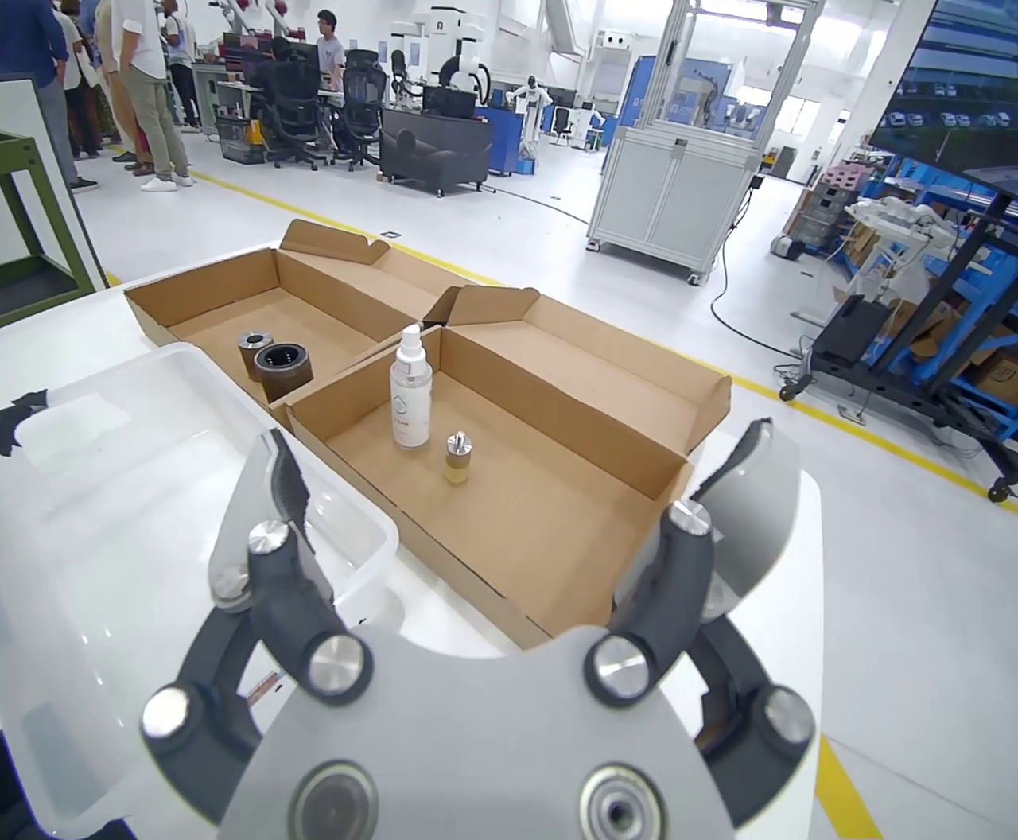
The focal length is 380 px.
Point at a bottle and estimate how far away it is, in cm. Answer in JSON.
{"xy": [411, 393], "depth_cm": 36.0}
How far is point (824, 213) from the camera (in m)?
2.75
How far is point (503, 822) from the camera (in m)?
0.04
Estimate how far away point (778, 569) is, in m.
0.36
